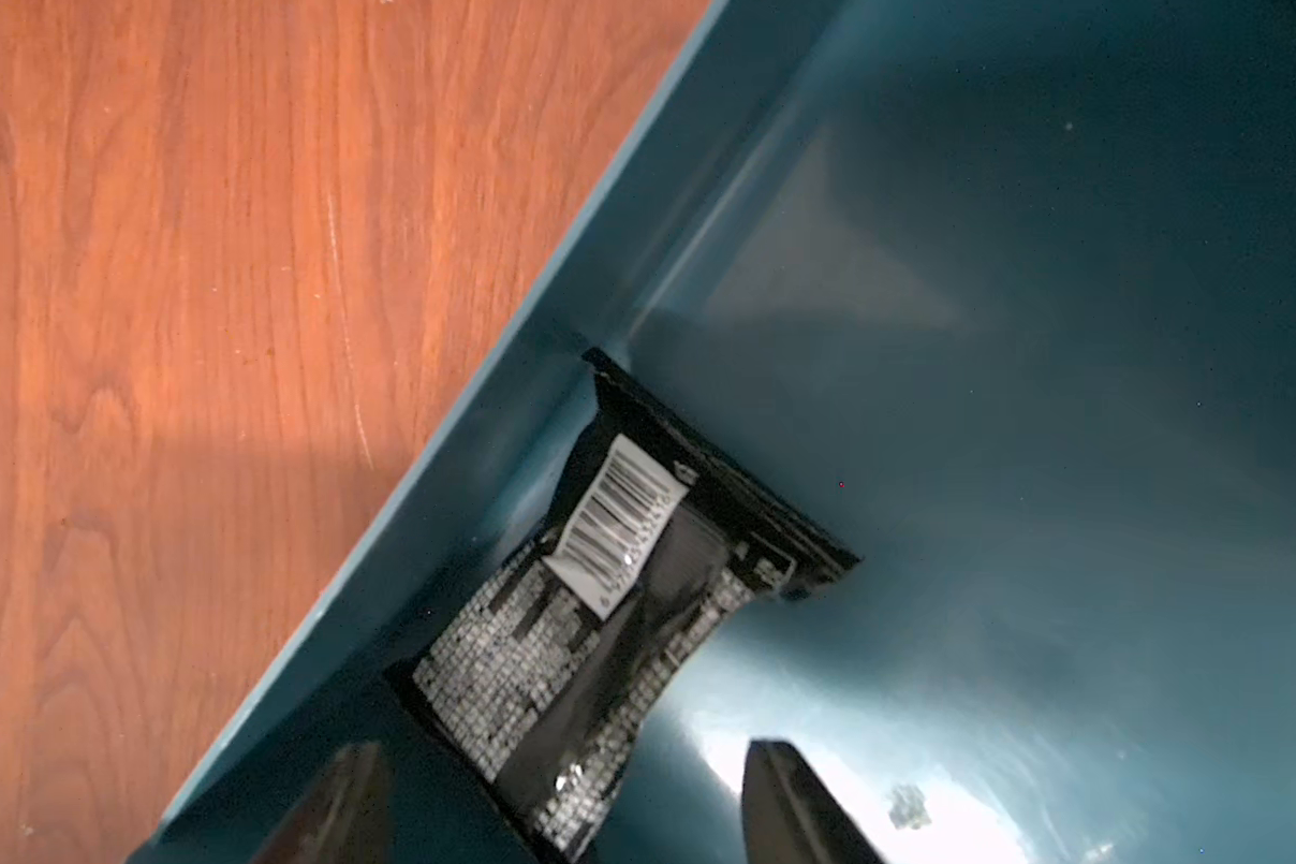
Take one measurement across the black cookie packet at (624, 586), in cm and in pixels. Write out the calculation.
True size ≈ 6.7 cm
Edges: (481, 779), (723, 455)
Size in pixels = √((723 − 481)² + (779 − 455)²) = 404 px
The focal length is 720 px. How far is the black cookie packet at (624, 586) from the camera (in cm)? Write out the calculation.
Distance = focal length × true size ÷ size in pixels = 720 × 6.7 ÷ 404 = 11.9 cm
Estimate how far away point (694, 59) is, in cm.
8.8
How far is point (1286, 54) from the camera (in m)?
0.11
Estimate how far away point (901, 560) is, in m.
0.13
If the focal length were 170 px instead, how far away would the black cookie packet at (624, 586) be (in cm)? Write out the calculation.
Distance = focal length × true size ÷ size in pixels = 170 × 6.7 ÷ 404 = 2.8 cm
